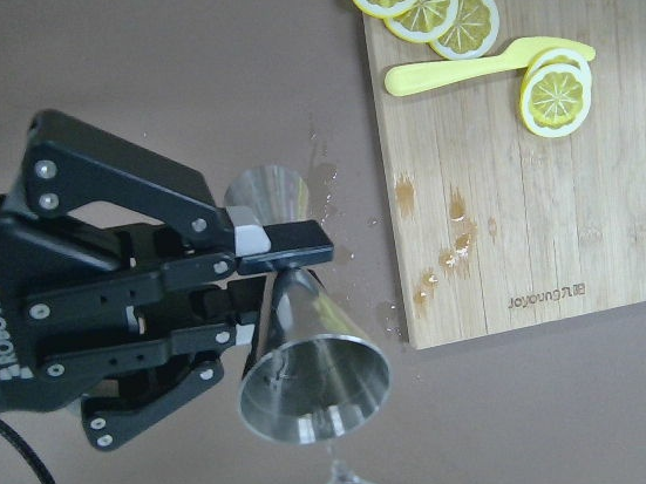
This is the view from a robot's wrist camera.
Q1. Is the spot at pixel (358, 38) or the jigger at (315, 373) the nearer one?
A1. That's the jigger at (315, 373).

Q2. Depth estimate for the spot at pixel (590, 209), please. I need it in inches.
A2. It's roughly 18.1in from the lens.

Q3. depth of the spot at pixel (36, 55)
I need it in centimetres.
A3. About 39.1cm.

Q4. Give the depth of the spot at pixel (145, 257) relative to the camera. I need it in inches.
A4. Maybe 7.4in.

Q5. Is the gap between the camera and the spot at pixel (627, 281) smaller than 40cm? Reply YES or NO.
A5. NO

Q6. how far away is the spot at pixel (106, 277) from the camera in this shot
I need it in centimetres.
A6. 17.8cm.

